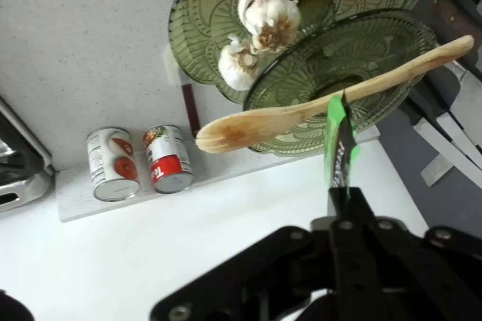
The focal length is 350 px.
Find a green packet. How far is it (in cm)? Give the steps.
Pixel: (341, 148)
Endpoints: (341, 98), (341, 187)
Size in the image = 187 − 98 = 89 px
Physical size ≈ 4.0 cm
Depth = focal length × physical size ÷ size in the image = 350 × 4.0 ÷ 89 = 15.7 cm
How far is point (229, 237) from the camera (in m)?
0.670
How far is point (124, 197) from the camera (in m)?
0.615
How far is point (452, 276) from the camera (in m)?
0.092
